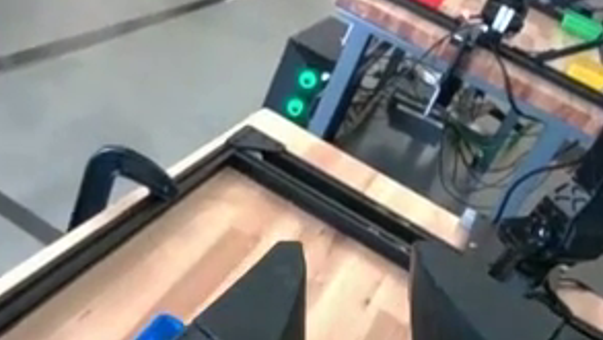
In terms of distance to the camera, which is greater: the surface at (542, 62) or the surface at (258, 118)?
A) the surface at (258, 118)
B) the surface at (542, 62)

B) the surface at (542, 62)

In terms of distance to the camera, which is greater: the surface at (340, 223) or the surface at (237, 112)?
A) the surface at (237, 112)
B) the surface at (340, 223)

A) the surface at (237, 112)

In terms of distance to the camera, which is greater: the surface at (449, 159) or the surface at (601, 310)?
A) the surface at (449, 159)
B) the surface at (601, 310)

A) the surface at (449, 159)

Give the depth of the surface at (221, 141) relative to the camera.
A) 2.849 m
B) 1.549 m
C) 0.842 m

C) 0.842 m

